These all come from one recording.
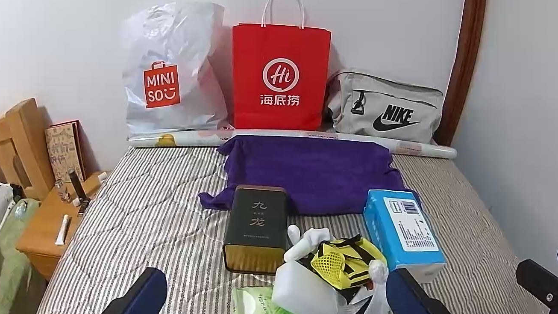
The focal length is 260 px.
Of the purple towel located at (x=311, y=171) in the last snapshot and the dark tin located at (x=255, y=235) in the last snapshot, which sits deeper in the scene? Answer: purple towel
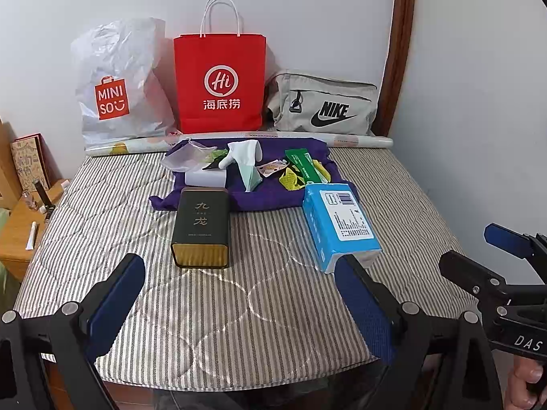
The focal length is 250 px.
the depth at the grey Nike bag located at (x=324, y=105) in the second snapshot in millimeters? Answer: 625
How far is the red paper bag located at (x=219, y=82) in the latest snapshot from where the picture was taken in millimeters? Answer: 581
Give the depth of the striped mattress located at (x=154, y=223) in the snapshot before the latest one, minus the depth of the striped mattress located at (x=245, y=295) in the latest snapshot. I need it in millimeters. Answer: 81
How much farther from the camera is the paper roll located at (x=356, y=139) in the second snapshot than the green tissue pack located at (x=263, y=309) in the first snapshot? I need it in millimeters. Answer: 364
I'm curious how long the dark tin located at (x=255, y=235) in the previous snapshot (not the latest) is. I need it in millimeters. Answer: 130
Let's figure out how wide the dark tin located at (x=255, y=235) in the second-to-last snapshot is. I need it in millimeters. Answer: 77
